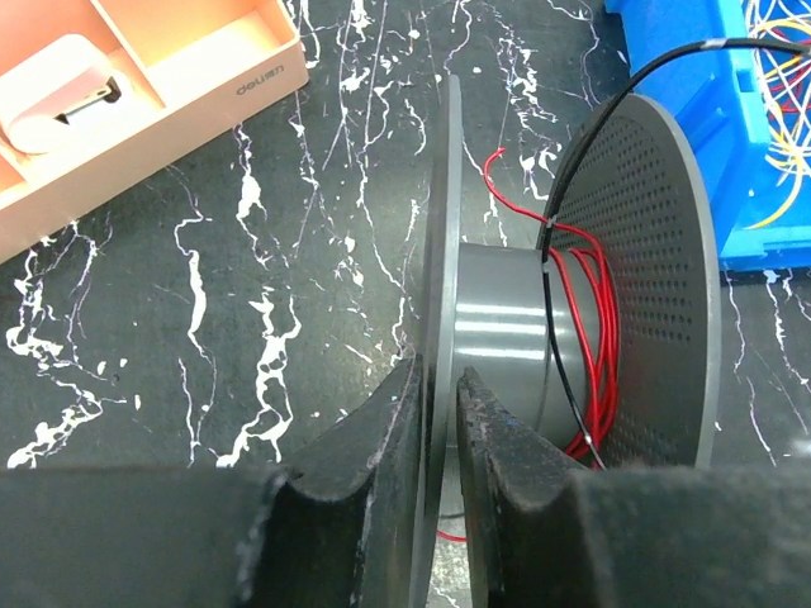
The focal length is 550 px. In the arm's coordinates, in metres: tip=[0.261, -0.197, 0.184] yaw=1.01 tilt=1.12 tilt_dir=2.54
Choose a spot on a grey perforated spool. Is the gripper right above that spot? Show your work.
Grey perforated spool: pixel (635, 202)
Where the gripper would land: (436, 374)
Gap right in the picture ≈ 0.069 m
Gap up in the picture ≈ 0.062 m
Picture right, in the arm's axes = (cos(yaw), sin(yaw)) = (cos(1.01), sin(1.01)) = (0.532, 0.847)
Picture up, in the arm's axes = (-sin(yaw), cos(yaw)) = (-0.847, 0.532)
Move = gap right * picture right + gap up * picture up = 0.069 * (0.532, 0.847) + 0.062 * (-0.847, 0.532) = (-0.016, 0.091) m
Target = tip + move = (0.261, -0.197) + (-0.016, 0.091) = (0.245, -0.106) m
Length of the move = sqrt((-0.016)^2 + 0.091^2) = 0.092 m
Lined up (within 0.02 m)? 0.092 >= 0.02, so no
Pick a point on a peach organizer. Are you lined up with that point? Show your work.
Peach organizer: pixel (207, 53)
Where the gripper would land: (436, 374)
Gap right in the picture ≈ -0.133 m
Gap up in the picture ≈ 0.220 m
Picture right, in the arm's axes = (cos(yaw), sin(yaw)) = (cos(1.01), sin(1.01)) = (0.532, 0.847)
Picture up, in the arm's axes = (-sin(yaw), cos(yaw)) = (-0.847, 0.532)
Move = gap right * picture right + gap up * picture up = -0.133 * (0.532, 0.847) + 0.220 * (-0.847, 0.532) = (-0.257, 0.004) m
Target = tip + move = (0.261, -0.197) + (-0.257, 0.004) = (0.004, -0.193) m
Length of the move = sqrt((-0.257)^2 + 0.004^2) = 0.257 m
Lined up (within 0.02 m)? 0.257 >= 0.02, so no
